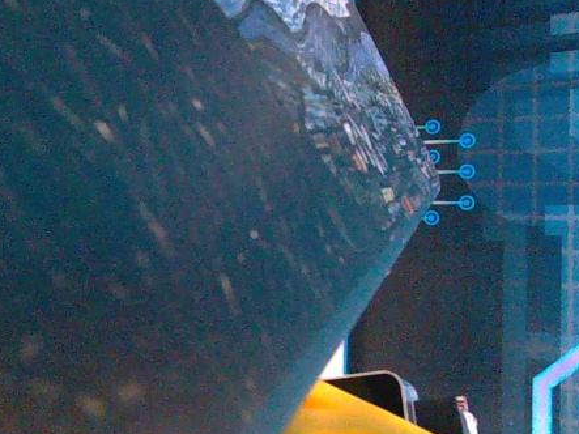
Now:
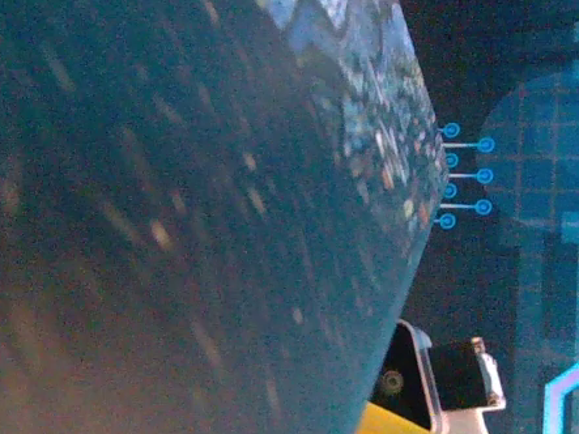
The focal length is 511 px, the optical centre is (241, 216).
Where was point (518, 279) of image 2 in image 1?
[503, 273]
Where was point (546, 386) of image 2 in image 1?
[534, 379]
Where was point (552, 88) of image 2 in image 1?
[530, 82]
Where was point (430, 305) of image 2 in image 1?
[417, 300]
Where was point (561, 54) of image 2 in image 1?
[538, 48]
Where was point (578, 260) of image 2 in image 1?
[561, 253]
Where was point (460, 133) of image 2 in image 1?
[441, 130]
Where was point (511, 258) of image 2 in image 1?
[495, 252]
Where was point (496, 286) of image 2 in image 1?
[481, 281]
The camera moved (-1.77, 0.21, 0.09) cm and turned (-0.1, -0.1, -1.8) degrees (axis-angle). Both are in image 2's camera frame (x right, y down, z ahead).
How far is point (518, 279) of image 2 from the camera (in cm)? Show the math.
Same point in image 1: (503, 273)
Lens distortion: small
Corrected for the turn = (503, 273) rotated by (0.1, 0.1, 1.8) degrees = (502, 280)
Shift in x = 502 - 518 = -16 px
Pixels from centre = 502 - 241 = 261 px
Depth = (focal length * move right - pixels from centre * move ahead) / shift = (511 * (-1.77) - 261 * 0.09) / (-16) = (-904.47 - 23.49) / (-16) = -927.96 / (-16) = 58.0 cm
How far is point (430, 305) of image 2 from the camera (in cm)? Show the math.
Same point in image 1: (417, 300)
Lens distortion: small
Corrected for the turn = (417, 300) rotated by (0.1, 0.1, 1.8) degrees = (415, 305)
Shift in x = 415 - 430 = -15 px
Pixels from centre = 415 - 241 = 174 px
Depth = (focal length * move right - pixels from centre * move ahead) / shift = (511 * (-1.77) - 174 * 0.09) / (-15) = (-904.47 - 15.66) / (-15) = -920.13 / (-15) = 61.3 cm
